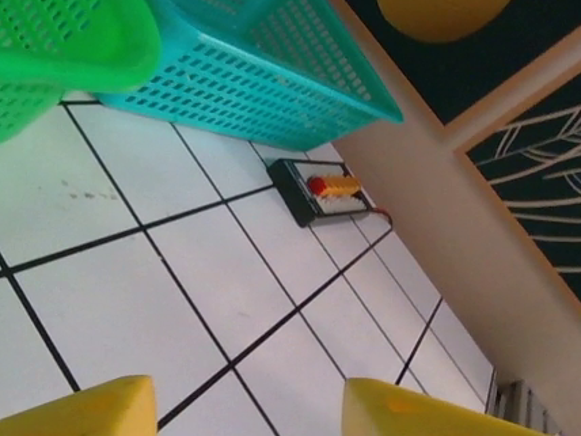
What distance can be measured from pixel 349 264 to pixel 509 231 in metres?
0.269

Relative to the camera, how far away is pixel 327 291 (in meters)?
0.464

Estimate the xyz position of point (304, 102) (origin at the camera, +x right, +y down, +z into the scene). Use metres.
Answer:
(0.011, -0.098, 0.455)

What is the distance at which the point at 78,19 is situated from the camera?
11.06 inches

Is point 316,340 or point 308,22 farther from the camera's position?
point 308,22

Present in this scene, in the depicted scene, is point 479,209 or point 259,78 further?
point 479,209

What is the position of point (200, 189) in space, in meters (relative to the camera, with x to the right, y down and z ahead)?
(-0.069, -0.022, 0.403)

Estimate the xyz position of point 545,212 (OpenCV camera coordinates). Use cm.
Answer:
(30.2, -0.7, 66.9)

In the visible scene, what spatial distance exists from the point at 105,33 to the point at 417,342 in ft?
1.344

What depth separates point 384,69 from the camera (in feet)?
2.336

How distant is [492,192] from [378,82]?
0.221 metres

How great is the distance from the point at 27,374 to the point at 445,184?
58.6 centimetres

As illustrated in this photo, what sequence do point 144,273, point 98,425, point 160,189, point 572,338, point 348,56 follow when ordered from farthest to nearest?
point 572,338 > point 348,56 > point 160,189 > point 144,273 > point 98,425

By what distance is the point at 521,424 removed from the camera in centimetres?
62.0

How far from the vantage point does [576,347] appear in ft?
2.237

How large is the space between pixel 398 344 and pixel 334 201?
0.147 meters

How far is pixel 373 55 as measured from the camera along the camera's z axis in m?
0.714

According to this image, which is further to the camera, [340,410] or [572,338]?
[572,338]

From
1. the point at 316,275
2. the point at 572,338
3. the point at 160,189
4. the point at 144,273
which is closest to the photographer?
the point at 144,273

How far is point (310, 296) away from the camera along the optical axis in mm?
436

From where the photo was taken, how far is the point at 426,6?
2.229 ft

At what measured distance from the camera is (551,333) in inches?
27.15

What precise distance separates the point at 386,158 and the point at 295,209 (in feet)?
0.905
